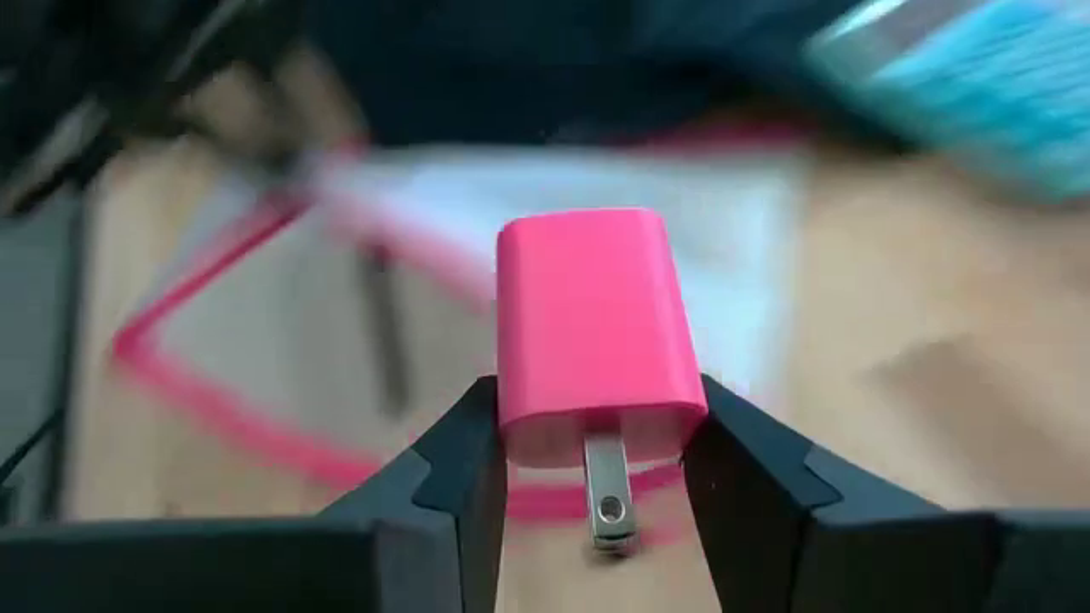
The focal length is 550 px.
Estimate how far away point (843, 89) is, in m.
0.300
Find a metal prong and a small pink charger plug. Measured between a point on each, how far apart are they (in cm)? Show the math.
Metal prong: pixel (607, 486), depth ≈ 8.4 cm
Small pink charger plug: pixel (596, 331), depth ≈ 8.8 cm
Difference in the image plane ≈ 2.4 cm
Depth difference = 8.8 - 8.4 = 0.4 cm
Straight-line distance = sqrt(difference in the image plane^2 + depth difference^2) = sqrt(2.4^2 + 0.4^2) = 2.4 cm
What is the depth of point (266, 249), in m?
0.386
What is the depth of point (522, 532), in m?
0.246
